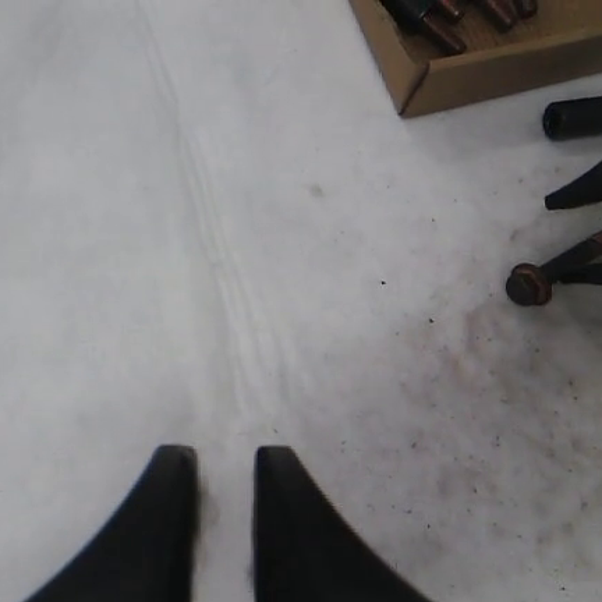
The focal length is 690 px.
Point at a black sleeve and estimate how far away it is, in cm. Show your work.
Pixel: (584, 114)
Edge pixels: (582, 97), (587, 136)
Size in the image = sqrt((587 - 582)^2 + (136 - 97)^2) = 39 px
Real size ≈ 1.9 cm
Distance from the camera = focal length * real size / size in the image = 690 * 1.9 / 39 = 33.6 cm
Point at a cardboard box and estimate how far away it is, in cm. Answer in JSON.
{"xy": [516, 77], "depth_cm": 33.7}
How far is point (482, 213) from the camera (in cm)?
32.7
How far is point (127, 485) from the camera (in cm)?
28.0
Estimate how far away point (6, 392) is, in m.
0.292
